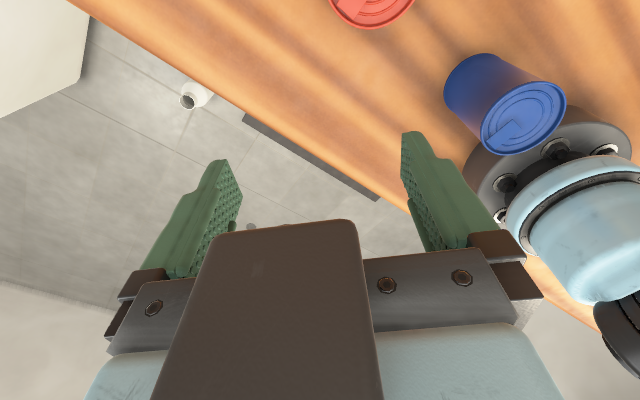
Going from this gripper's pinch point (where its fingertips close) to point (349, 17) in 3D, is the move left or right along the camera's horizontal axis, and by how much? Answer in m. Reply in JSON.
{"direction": "right", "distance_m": 0.021}

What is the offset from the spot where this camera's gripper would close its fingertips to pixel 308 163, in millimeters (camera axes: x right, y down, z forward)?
(-58, -172, 1284)

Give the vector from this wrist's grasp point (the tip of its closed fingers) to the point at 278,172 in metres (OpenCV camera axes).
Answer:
(-0.220, -0.129, 1.319)

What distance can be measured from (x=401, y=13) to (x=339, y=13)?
0.039m

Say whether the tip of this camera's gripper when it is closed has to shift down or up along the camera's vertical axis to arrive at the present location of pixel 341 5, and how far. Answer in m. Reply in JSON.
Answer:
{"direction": "up", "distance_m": 0.102}

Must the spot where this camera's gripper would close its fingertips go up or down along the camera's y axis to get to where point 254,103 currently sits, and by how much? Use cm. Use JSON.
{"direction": "up", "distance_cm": 8.6}

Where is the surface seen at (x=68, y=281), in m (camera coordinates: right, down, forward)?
(-1.933, 0.626, 2.117)

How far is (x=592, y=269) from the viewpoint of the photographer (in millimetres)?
218

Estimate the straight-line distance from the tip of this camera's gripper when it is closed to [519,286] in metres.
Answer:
0.109

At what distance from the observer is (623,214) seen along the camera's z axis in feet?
0.709

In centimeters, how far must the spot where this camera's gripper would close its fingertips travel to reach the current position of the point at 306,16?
17.3

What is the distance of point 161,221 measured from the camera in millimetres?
1708

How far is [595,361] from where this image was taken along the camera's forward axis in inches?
53.83

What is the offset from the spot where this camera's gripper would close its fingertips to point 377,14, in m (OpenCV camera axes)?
(0.039, -0.099, 0.018)

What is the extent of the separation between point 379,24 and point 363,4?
15 mm

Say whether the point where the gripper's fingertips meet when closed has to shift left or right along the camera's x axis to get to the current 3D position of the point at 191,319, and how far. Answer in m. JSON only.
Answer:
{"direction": "left", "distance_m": 0.018}

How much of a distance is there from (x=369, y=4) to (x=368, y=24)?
1.1 cm

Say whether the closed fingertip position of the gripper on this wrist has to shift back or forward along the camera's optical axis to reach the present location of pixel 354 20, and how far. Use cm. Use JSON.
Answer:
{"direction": "forward", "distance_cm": 2.1}

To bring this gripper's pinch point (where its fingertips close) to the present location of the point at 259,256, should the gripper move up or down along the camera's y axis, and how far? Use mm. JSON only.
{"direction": "down", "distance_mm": 29}

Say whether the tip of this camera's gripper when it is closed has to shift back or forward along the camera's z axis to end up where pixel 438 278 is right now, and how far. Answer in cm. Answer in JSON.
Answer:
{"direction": "back", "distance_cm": 9.1}
